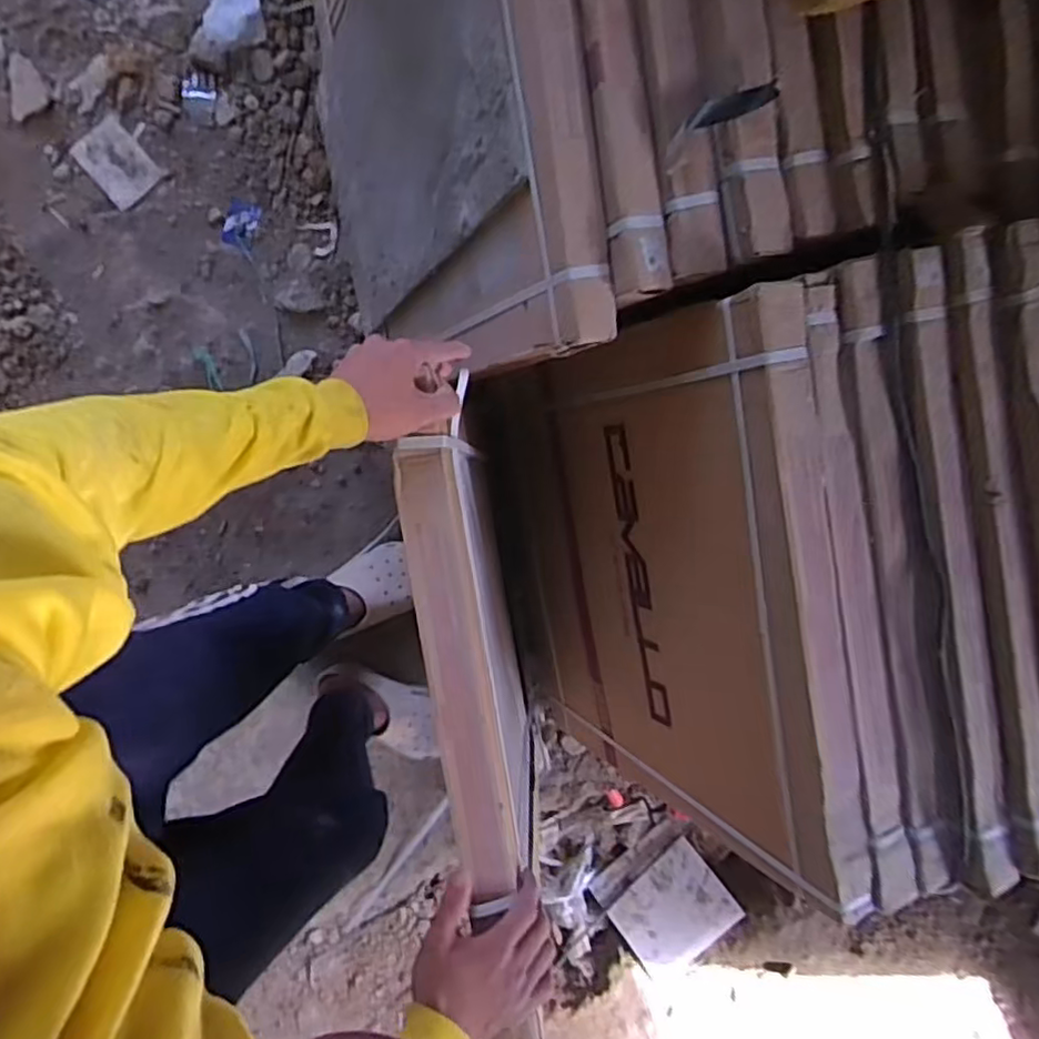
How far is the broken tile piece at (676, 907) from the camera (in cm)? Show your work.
Endpoints: (630, 950), (714, 872)
Actual span: about 22.5 cm
Apparent span = sqrt((714 - 630)^2 + (950 - 872)^2) = 115 px
Focal length: about 710 px
Depth = focal length * actual span / apparent span = 710 * 22.5 / 115 = 138.9 cm
